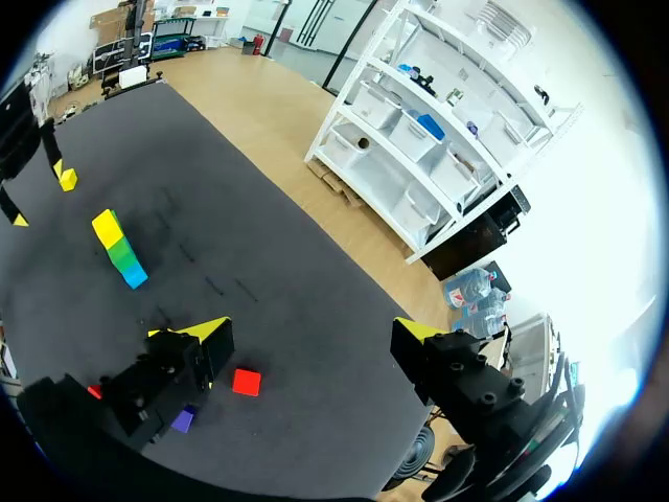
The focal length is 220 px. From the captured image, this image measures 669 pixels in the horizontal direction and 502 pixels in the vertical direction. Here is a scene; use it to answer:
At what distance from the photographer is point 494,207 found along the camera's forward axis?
1141 millimetres

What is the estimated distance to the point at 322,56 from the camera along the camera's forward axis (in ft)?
8.57

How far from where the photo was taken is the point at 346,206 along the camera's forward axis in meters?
1.55

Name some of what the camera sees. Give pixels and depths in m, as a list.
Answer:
- red cube (248, 382): 0.212 m

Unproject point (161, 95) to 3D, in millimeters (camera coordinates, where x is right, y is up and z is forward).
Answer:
(-480, 447, 420)

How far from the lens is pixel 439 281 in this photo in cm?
157.9

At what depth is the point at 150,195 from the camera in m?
0.29

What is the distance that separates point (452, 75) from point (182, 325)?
1.81 m

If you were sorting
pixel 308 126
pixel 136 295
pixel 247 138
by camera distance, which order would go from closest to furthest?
pixel 136 295 < pixel 247 138 < pixel 308 126

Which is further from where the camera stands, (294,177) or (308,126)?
(308,126)

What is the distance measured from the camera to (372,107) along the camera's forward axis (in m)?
1.11

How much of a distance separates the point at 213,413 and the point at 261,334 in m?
0.14

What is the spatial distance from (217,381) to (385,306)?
307 millimetres

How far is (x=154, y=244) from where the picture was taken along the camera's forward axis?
0.870 ft

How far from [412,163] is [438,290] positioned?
98.3cm

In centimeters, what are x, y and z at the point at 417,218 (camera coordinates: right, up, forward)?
(63.2, 16.8, 134.3)

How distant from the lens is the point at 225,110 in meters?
1.60

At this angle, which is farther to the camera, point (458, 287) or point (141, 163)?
point (458, 287)
